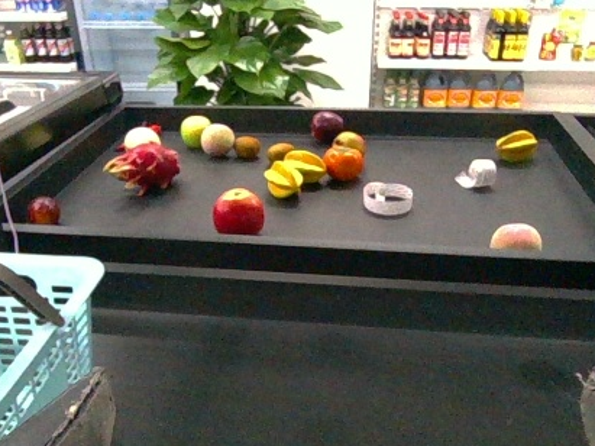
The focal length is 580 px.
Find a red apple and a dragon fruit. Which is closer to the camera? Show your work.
Red apple: at (239, 209), depth ≈ 103.6 cm
Dragon fruit: at (149, 165), depth ≈ 121.1 cm
Comparison: 103.6 < 121.1
Closer: red apple
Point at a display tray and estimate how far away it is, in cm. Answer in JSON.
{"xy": [323, 433], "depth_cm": 66.4}
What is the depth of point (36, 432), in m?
0.081
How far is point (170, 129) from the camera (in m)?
1.588
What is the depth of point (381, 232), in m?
1.093
